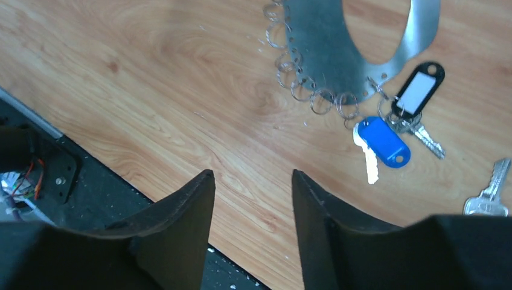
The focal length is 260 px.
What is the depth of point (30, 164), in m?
0.35
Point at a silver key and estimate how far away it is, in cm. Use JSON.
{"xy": [372, 170], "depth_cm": 21.8}
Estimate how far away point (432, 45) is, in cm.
19.7
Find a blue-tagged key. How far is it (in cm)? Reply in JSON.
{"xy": [383, 140], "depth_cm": 21.0}
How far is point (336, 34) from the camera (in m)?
0.22
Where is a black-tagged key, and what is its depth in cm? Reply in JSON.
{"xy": [425, 78], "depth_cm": 19.7}
